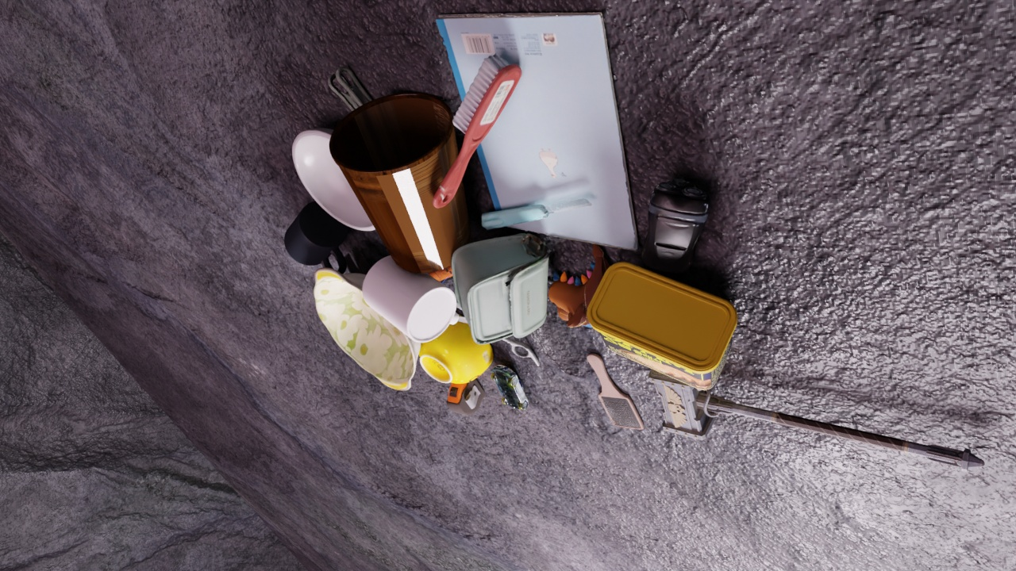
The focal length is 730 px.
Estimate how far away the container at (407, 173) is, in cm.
81.4
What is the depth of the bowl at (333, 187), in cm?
92.7
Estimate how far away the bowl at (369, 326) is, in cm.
104.6
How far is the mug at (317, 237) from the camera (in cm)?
104.5
